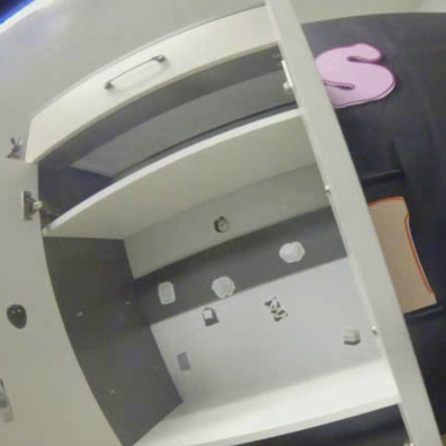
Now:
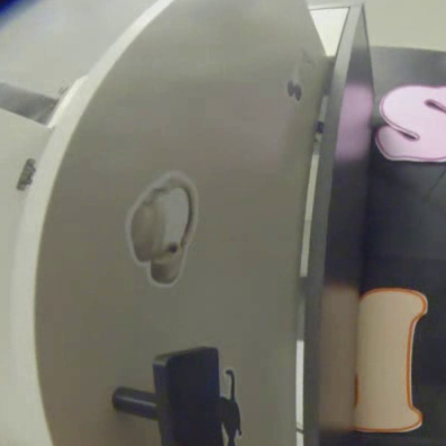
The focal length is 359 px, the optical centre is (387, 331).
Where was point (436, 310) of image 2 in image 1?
[418, 208]
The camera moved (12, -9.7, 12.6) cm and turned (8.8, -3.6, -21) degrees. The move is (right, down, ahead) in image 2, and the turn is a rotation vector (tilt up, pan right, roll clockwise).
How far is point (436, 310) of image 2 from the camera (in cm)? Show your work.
Same point in image 1: (418, 208)
Lens distortion: too large to triangulate
Depth by eye ≈ 68.0 cm
